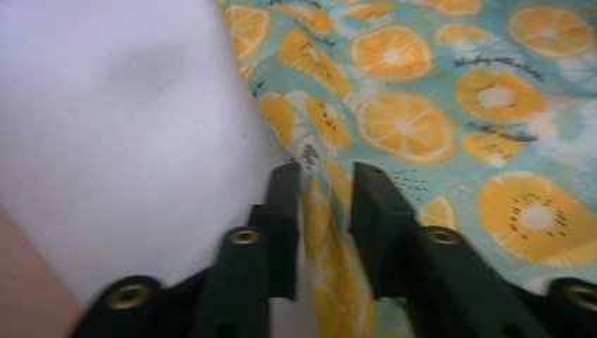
Where along the depth axis is the spot seen at (x=438, y=119), counting from the camera? (Unit: cm) Digits only.
Answer:
16.2
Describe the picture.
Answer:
A black two-fingered gripper is at the edge of a teal, fruit-printed cloth lying on a white surface.
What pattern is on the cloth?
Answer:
It has yellow and orange fruit slices printed on a teal background.
which one closer to camera, pixel (x=171, y=173) or pixel (x=141, y=280)?
Answer:
pixel (x=141, y=280)
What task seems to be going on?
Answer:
Gripping a piece of fabric
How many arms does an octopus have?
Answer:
An octopus has eight arms.
which is nearer, pixel (x=262, y=116) or pixel (x=483, y=199)
Answer:
pixel (x=483, y=199)
